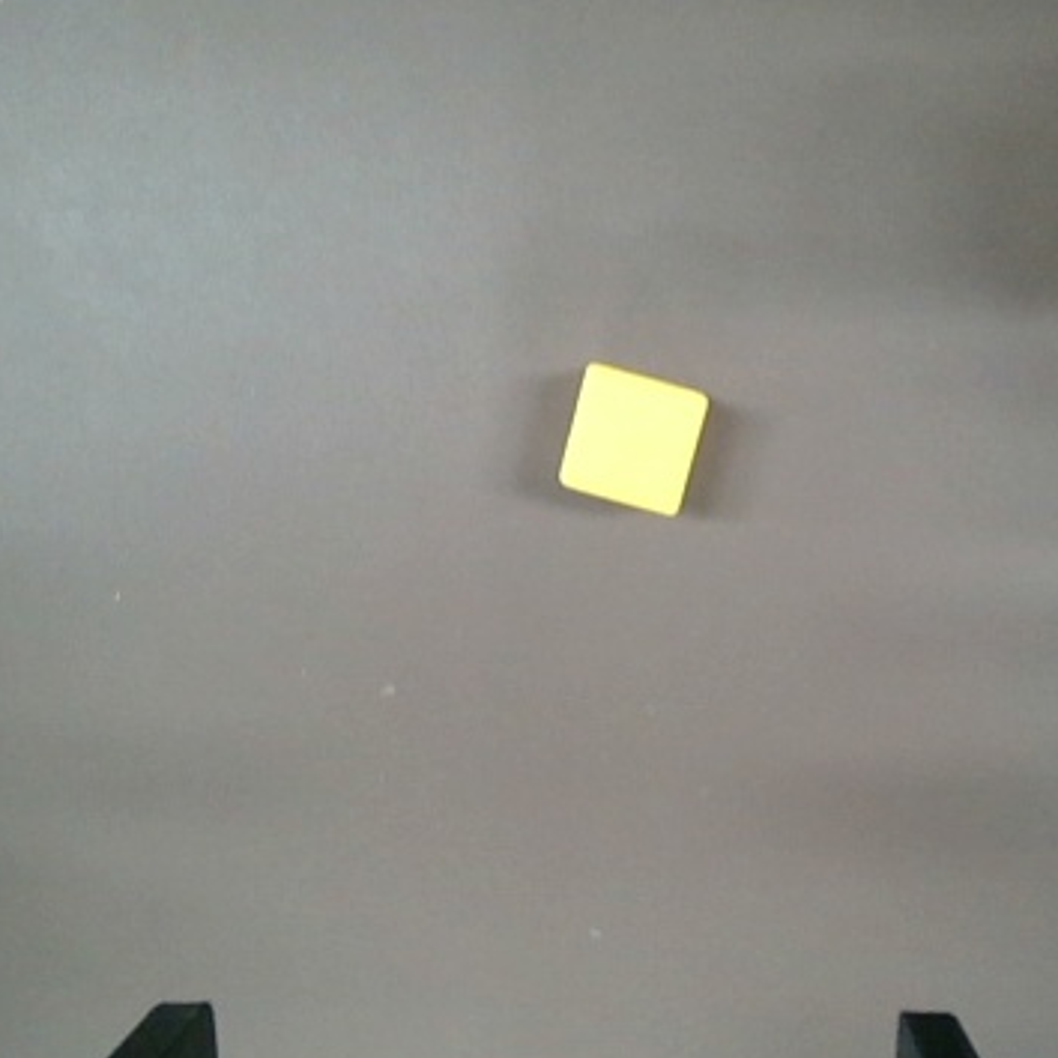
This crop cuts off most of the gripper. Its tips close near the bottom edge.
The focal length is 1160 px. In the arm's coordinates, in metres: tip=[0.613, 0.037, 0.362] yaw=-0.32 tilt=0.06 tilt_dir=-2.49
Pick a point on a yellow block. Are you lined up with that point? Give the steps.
Yellow block: pixel (641, 422)
Going straight down, the gripper lands at: (640, 617)
Gap right in the picture ≈ 0.003 m
Gap up in the picture ≈ 0.086 m
Picture right, in the arm's axes = (cos(yaw), sin(yaw)) = (cos(-0.32), sin(-0.32)) = (0.949, -0.315)
Picture up, in the arm's axes = (-sin(yaw), cos(yaw)) = (0.315, 0.949)
Move = gap right × picture right + gap up × picture up = 0.003 × (0.949, -0.315) + 0.086 × (0.315, 0.949) = (0.030, 0.081) m
New position = tip + move = (0.613, 0.037) + (0.030, 0.081) = (0.643, 0.118) m
Distance to move = √(0.030² + 0.081²) = 0.086 m
Lined up (within 0.02 m)? 0.086 ≥ 0.02, so no
